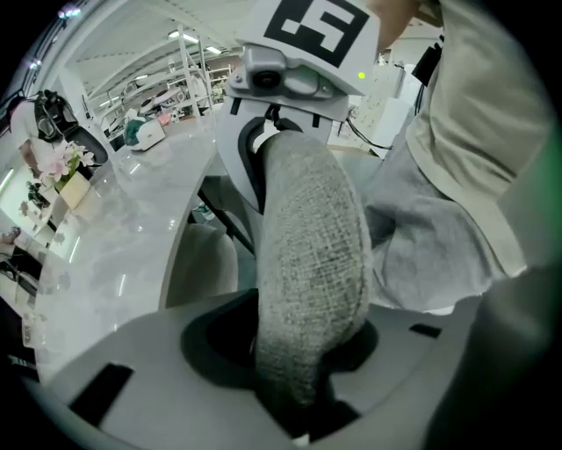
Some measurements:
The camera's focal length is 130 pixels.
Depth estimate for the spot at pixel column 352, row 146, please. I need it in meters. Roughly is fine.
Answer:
2.55m.
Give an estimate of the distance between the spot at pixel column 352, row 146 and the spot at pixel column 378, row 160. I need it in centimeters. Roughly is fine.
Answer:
110cm.
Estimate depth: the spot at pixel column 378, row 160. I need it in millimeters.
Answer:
1743mm.
